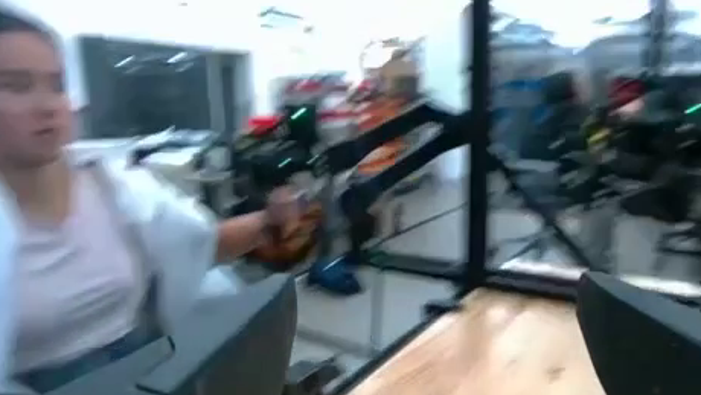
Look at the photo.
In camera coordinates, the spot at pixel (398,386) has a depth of 527 millimeters.
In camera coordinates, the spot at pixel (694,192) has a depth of 477 millimeters.
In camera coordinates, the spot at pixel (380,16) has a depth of 4198 millimeters.
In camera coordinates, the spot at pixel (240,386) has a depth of 78 millimeters.
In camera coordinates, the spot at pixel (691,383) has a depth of 67 millimeters.
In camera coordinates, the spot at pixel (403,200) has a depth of 4333 millimeters.
